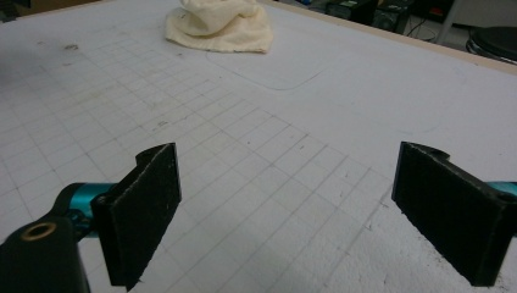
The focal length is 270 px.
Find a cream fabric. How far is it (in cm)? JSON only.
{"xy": [221, 26], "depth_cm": 35.5}
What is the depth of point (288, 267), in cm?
14.8
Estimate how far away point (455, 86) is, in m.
0.294
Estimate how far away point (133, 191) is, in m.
0.070
